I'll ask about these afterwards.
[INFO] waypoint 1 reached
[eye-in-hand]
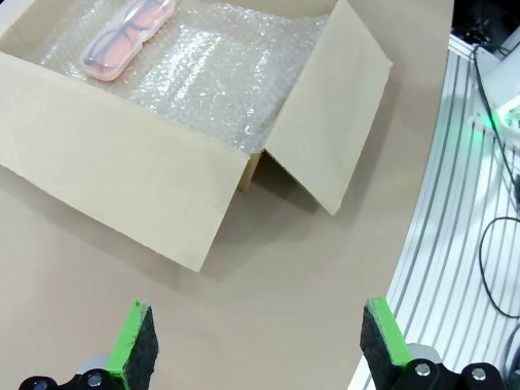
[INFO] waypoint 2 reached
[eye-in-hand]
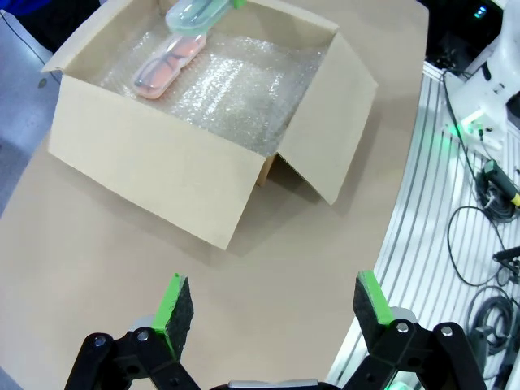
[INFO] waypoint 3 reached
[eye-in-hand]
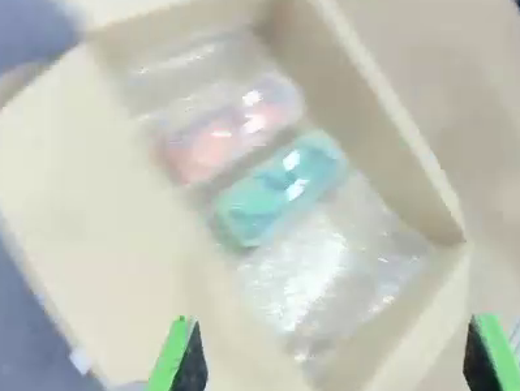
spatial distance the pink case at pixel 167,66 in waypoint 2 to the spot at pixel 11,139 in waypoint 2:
167.2 centimeters.
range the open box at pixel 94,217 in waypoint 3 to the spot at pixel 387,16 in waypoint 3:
55.9 centimeters.
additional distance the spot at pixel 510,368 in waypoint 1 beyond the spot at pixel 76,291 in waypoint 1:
16.8 centimeters.
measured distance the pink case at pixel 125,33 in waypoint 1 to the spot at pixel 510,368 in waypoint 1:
85.2 centimeters.
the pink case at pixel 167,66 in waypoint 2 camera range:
44.3 centimeters.
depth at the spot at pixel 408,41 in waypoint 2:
55.5 centimeters.
